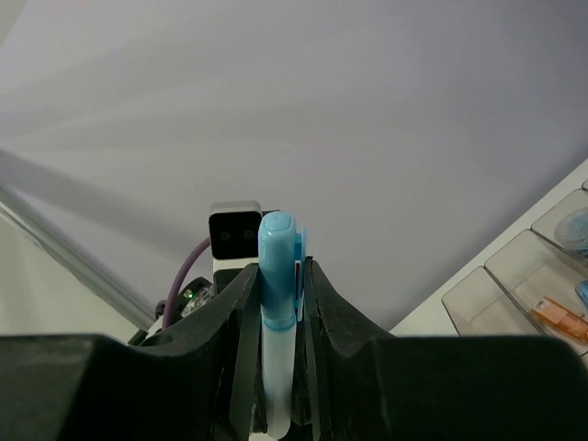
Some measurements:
| pixel (230, 48) depth (from camera) | 0.619 m |
| pixel (496, 280) distance from viewpoint | 0.522 m |
| sensor-to-pixel (86, 319) distance | 0.690 m |
| measured depth of pixel (268, 180) | 0.672 m |
| measured distance pixel (171, 246) to pixel (86, 319) | 0.207 m |
| pixel (28, 274) distance from lens | 0.648 m |
| pixel (268, 180) / pixel (496, 280) distance | 0.406 m |
